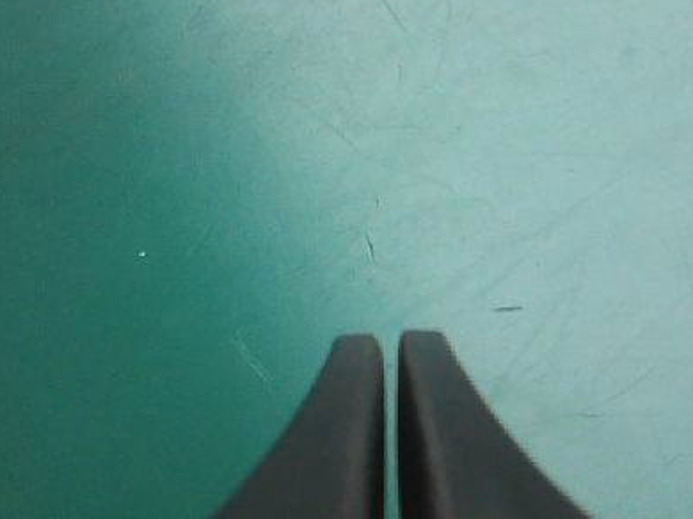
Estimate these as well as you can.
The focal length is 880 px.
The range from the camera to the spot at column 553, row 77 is 12.3 in.
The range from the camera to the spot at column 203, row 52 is 13.3 in.
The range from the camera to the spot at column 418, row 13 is 12.9 in.
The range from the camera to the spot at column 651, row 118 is 11.9 in.
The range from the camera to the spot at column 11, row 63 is 13.7 in.
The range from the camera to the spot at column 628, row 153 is 11.8 in.
